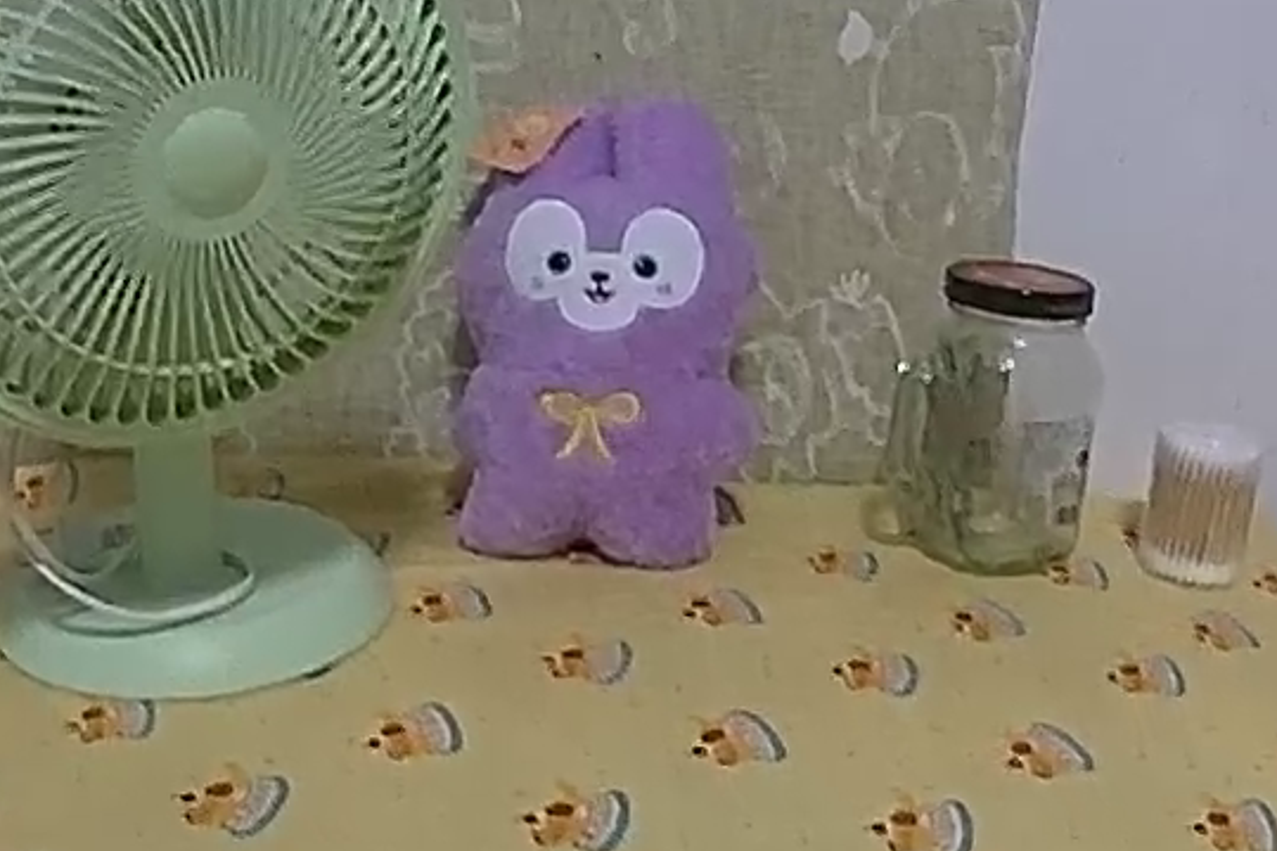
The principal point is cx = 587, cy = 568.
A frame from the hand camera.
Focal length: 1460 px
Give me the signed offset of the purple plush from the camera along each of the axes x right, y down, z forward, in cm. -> (-0.5, -16.1, 64.5)
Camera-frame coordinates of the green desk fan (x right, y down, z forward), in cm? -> (-14.1, -15.3, 41.6)
